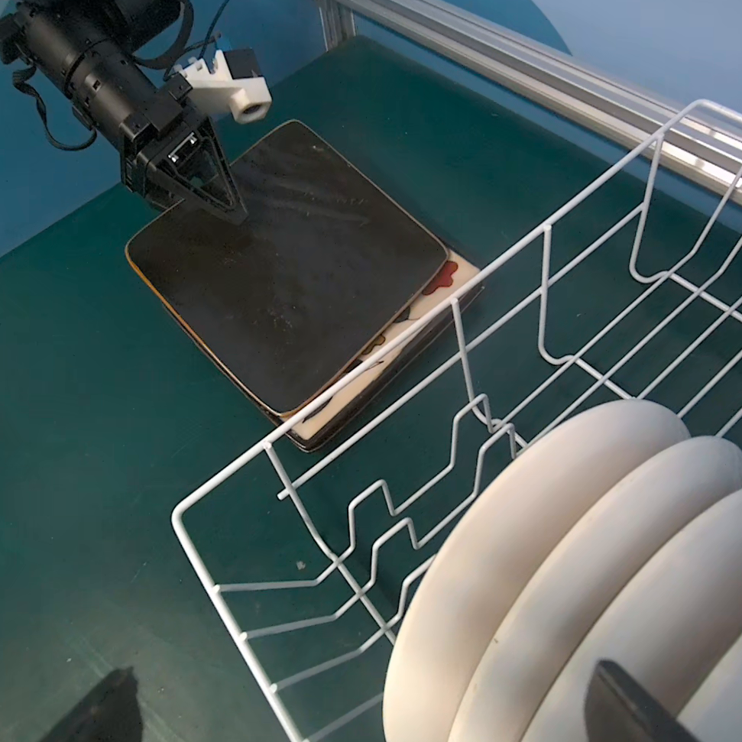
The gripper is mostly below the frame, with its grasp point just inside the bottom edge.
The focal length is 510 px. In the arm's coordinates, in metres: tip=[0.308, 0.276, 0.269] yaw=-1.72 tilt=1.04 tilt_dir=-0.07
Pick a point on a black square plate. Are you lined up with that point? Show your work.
Black square plate: pixel (296, 270)
Spot straight below the gripper: (391, 729)
Error right in the picture: about -0.082 m
Error up in the picture: about 0.339 m
Picture right, in the arm's axes = (cos(yaw), sin(yaw)) = (cos(-1.72), sin(-1.72)) = (-0.149, -0.989)
Picture up, in the arm's axes = (-sin(yaw), cos(yaw)) = (0.989, -0.149)
Move = error right * picture right + error up * picture up = -0.082 * (-0.149, -0.989) + 0.339 * (0.989, -0.149) = (0.347, 0.031) m
New position = tip + move = (0.308, 0.276) + (0.347, 0.031) = (0.655, 0.307) m
Distance to move = sqrt(0.347^2 + 0.031^2) = 0.348 m
Lined up (within 0.02 m)? 0.348 >= 0.02, so no
